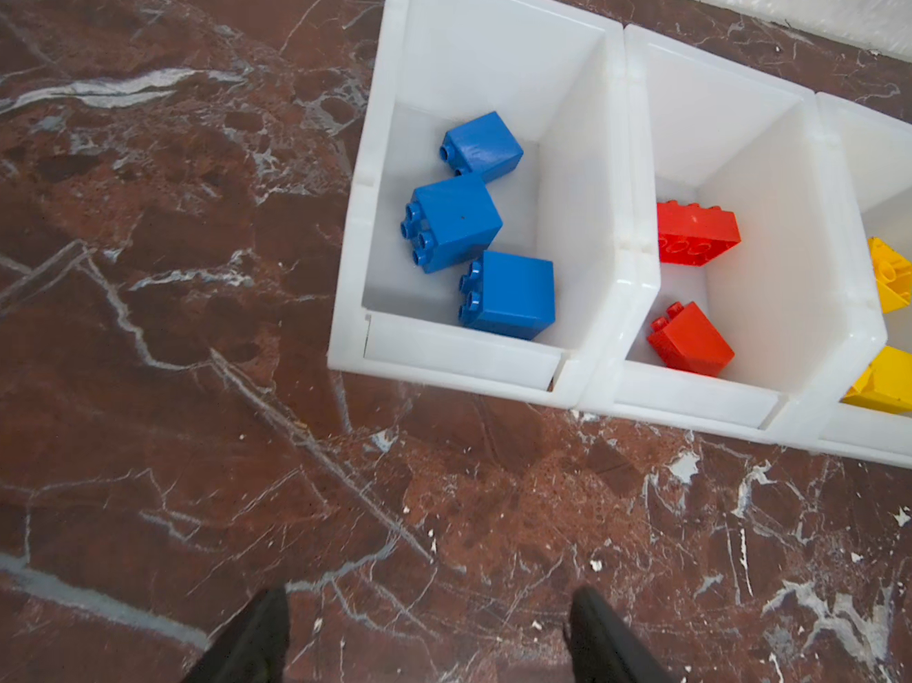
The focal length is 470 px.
If I slice the image with a vertical cut through the gripper, which piece, left or right, would not contain the long red lego at 698,233?
Left
To slide the blue brick at 506,285 toward the long red lego at 698,233, which way do I push it, right or left, from the camera's view?
Right
If the gripper was sweeping leftward in the camera view to line up with the blue brick at 506,285 and stopped now, which describes its error, stopped short or overshot?
Overshot
